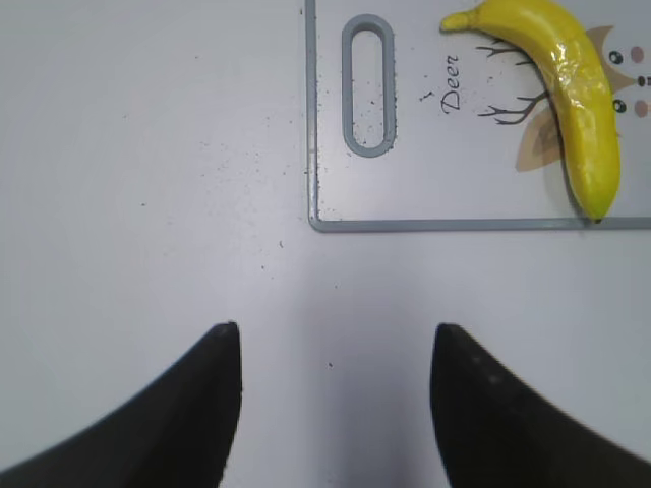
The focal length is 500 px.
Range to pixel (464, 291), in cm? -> I'd say 37.5cm.
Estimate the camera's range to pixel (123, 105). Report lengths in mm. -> Close to 393mm.
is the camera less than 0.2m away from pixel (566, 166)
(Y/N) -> N
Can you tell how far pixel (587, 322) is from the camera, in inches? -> 14.6in.
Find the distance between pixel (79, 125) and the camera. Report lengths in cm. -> Somewhere near 39.2cm.
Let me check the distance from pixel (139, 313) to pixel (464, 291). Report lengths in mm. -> Close to 245mm.
